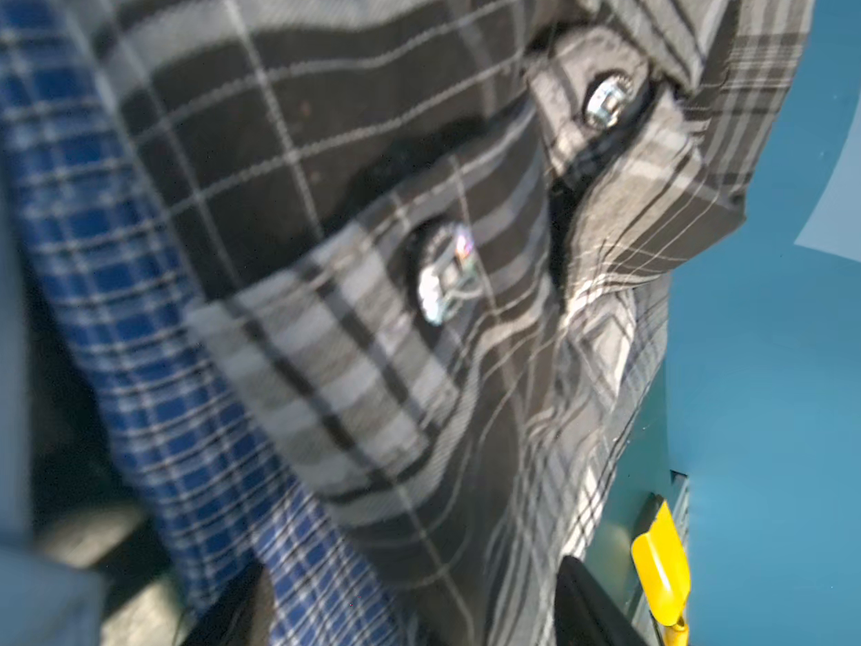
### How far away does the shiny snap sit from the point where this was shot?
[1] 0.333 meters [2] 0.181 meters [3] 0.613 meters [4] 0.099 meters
[4] 0.099 meters

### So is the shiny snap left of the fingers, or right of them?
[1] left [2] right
[2] right

